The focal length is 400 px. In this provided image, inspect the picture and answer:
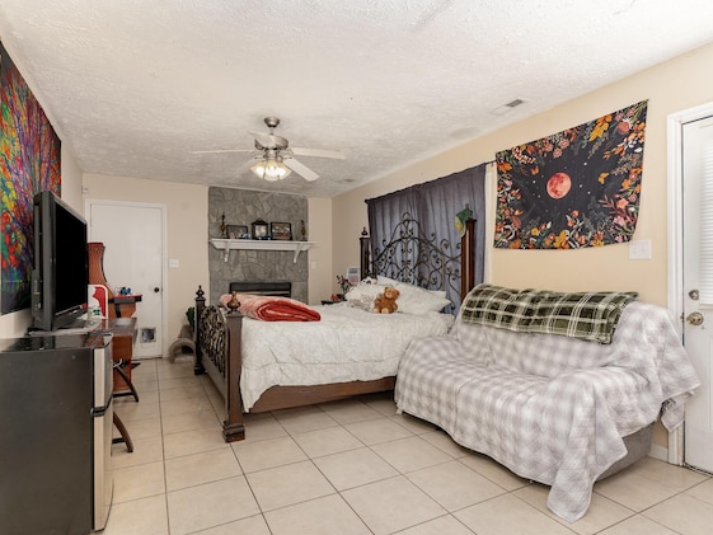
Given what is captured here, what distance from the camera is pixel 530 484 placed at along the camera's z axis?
7.19 feet

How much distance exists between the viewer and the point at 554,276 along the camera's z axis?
3.06 metres

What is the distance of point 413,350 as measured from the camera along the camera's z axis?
3.22 meters

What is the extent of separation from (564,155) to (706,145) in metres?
0.81

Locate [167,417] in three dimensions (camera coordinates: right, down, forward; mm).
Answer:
(-1492, 1180, 3160)

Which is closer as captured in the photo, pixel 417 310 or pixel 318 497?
pixel 318 497

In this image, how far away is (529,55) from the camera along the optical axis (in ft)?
7.67

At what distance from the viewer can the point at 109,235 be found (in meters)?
5.05

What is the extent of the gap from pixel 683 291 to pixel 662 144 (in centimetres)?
90

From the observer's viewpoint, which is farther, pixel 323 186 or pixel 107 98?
pixel 323 186

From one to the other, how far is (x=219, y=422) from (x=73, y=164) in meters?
3.23

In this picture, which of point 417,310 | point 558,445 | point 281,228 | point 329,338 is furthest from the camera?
point 281,228

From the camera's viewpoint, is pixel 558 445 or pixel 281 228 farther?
pixel 281 228

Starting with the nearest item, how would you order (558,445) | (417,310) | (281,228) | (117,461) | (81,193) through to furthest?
1. (558,445)
2. (117,461)
3. (417,310)
4. (81,193)
5. (281,228)

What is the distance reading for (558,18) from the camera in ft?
6.54

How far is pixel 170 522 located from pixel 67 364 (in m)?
0.86

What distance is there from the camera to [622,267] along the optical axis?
265 cm

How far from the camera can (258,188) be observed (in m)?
5.86

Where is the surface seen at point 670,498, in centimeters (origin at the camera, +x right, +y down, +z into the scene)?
(159, 117, 205)

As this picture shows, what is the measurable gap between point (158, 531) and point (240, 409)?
103 centimetres

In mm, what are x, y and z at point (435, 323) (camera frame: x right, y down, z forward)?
(710, 505, 3639)

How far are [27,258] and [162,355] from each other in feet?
10.9

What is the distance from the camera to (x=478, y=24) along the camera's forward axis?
2.04 meters
